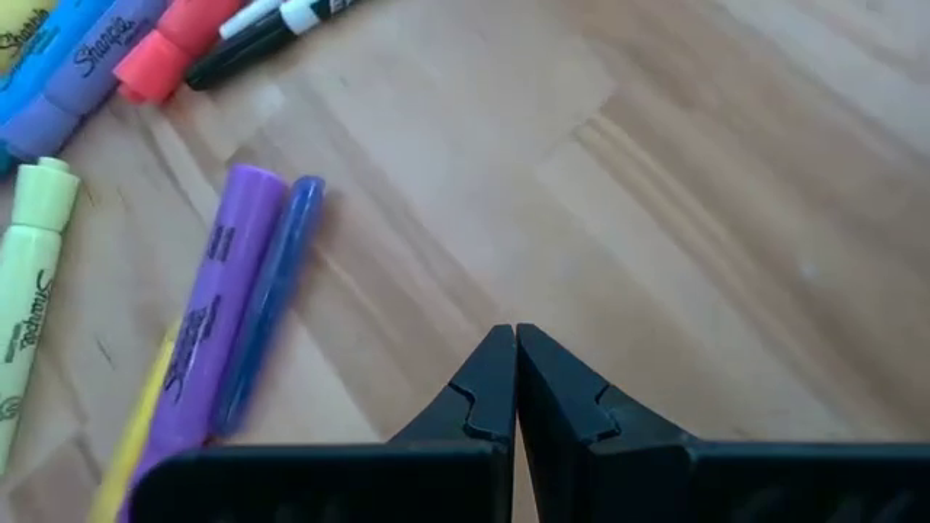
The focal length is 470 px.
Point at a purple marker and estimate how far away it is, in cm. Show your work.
Pixel: (253, 195)
Opposite edges: (183, 322), (233, 338)
Span in the image = √((233 − 183)² + (338 − 322)²) = 52 px
Actual span ≈ 1.6 cm
Depth = focal length × actual span ÷ span in the image = 470 × 1.6 ÷ 52 = 14.5 cm
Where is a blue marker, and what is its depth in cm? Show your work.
Pixel: (288, 247)
Opposite edges: (219, 437), (314, 177)
Span in the image = √((314 − 219)² + (437 − 177)²) = 277 px
Actual span ≈ 8.9 cm
Depth = focal length × actual span ÷ span in the image = 470 × 8.9 ÷ 277 = 15.1 cm
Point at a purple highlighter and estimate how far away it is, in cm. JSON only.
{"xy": [39, 125], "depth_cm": 18.9}
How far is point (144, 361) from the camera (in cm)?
17.0
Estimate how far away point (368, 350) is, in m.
0.15
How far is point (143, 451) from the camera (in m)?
0.15
